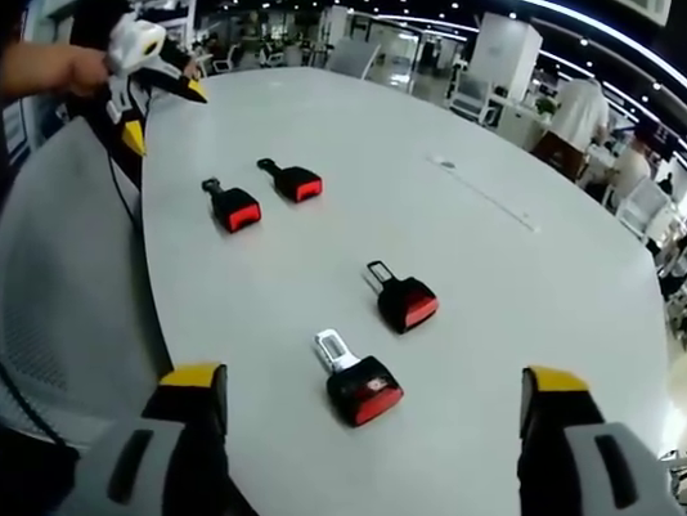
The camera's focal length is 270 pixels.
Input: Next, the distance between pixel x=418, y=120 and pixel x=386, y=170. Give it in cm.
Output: 47.8 cm
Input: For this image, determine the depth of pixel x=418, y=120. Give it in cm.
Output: 82.1 cm
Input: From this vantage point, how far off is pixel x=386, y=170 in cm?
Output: 49.6 cm
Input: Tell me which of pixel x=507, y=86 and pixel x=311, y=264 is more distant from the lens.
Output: Pixel x=507, y=86
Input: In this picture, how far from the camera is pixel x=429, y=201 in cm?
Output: 43.4 cm
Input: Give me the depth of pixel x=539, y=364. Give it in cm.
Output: 23.2 cm
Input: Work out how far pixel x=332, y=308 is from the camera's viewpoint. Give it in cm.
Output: 26.9 cm
